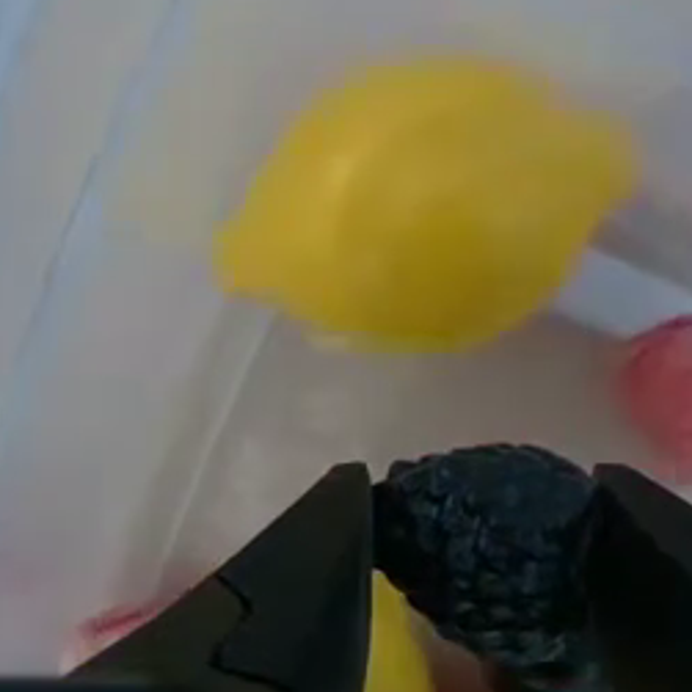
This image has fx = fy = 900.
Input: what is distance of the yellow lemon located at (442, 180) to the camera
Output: 0.12 m from the camera.
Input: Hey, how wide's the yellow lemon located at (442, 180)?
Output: Roughly 0.04 m.
